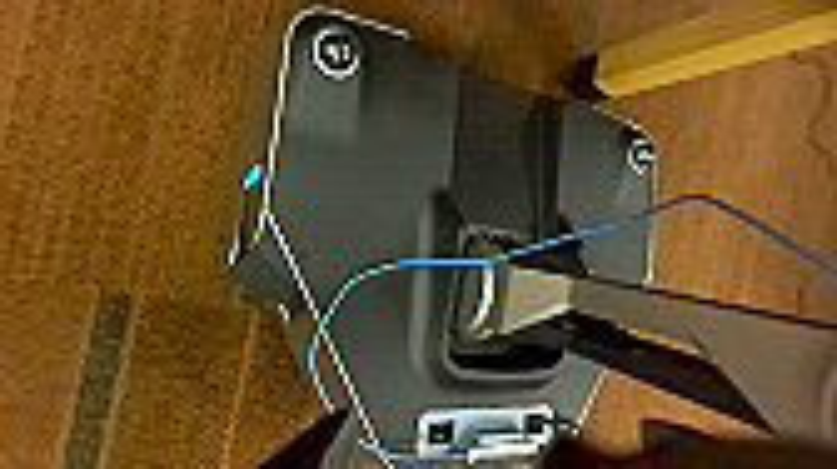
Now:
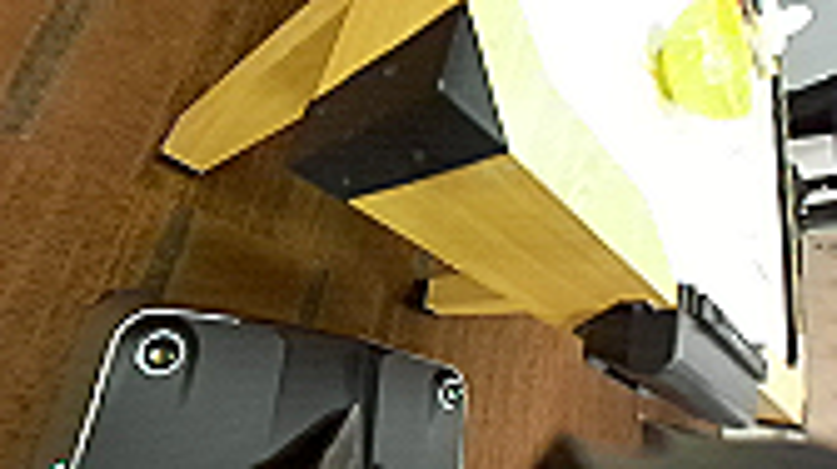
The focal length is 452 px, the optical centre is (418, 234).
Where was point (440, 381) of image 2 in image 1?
[629, 141]
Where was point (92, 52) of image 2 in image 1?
out of view
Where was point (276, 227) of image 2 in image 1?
out of view
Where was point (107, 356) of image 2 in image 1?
[283, 50]
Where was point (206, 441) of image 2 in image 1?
[390, 158]
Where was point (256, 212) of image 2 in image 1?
out of view
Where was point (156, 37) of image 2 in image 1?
out of view
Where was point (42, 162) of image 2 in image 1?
out of view
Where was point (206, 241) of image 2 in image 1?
out of view
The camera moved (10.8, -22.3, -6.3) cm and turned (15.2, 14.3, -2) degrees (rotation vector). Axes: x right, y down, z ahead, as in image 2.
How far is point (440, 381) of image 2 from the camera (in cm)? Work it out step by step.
Same point in image 1: (629, 141)
Lens distortion: small
Without the rotation = (629, 141) rotated by (-15.2, -14.3, 2) degrees = (502, 270)
Disparity in y = 270 − 381 = -111 px
Pixels from centre = 270 − 234 = 36 px
Depth = (focal length × move down − pixels from centre × move ahead) / disparity = (452 × (-22.3) − 36 × (-6.3)) / (-111) = (-10079.6 − (-226.8)) / (-111) = -9852.8 / (-111) = 88.8 cm
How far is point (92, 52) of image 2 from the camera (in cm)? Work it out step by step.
Same point in image 1: out of view, so can't triangulate
Depth ≈ 80.8 cm
